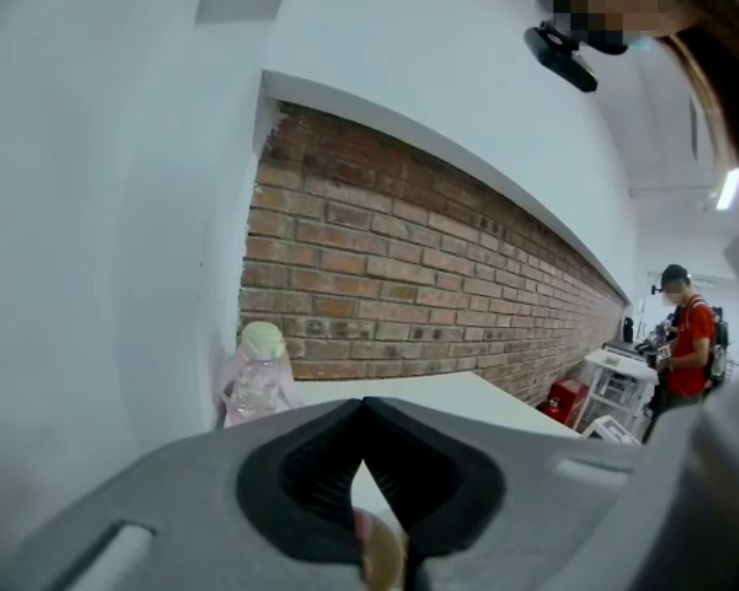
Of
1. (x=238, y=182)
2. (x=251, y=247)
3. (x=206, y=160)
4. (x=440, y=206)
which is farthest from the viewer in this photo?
(x=440, y=206)

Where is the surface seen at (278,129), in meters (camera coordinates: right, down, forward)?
(-0.214, -0.393, 0.421)

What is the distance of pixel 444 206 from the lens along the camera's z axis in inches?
25.15

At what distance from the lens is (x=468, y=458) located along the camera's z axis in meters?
0.056

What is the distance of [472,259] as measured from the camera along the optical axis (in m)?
0.717

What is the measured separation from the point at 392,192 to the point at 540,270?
0.884 m

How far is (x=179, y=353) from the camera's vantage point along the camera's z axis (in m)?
0.257

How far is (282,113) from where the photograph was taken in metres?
0.415

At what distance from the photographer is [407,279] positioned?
2.041 ft

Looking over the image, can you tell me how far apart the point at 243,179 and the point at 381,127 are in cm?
33.5

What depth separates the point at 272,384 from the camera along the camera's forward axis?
366 millimetres

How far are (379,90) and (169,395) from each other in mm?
671

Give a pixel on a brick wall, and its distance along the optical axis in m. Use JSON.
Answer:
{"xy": [408, 262], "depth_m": 0.616}

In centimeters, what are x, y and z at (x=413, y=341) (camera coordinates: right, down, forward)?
(13.5, 14.4, 66.5)

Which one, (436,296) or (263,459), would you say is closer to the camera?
(263,459)

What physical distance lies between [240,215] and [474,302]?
0.761 meters

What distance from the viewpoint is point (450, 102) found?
410 millimetres

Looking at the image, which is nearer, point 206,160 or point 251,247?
point 206,160
